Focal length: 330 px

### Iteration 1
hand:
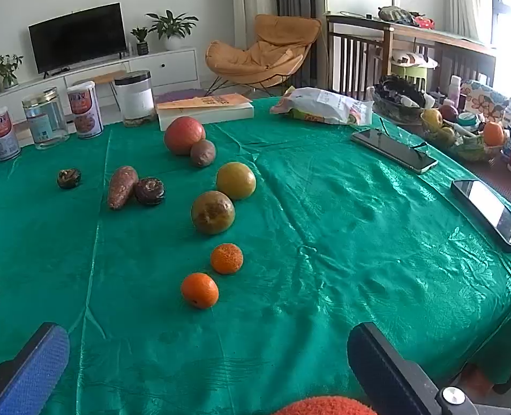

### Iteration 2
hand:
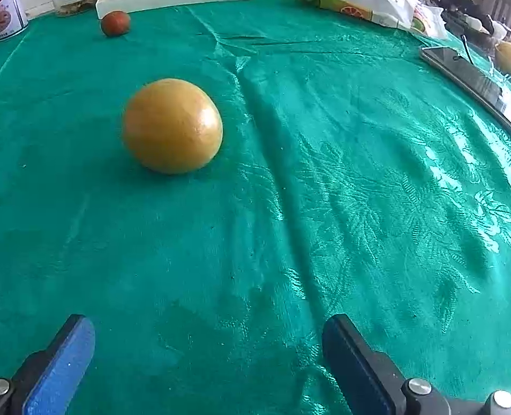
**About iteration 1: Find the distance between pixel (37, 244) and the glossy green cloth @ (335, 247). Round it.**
37 cm.

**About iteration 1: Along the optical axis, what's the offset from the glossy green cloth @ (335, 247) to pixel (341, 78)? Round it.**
204 cm.

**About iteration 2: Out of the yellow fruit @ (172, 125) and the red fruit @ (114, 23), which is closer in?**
The yellow fruit.

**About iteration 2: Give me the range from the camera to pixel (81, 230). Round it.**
15 cm.

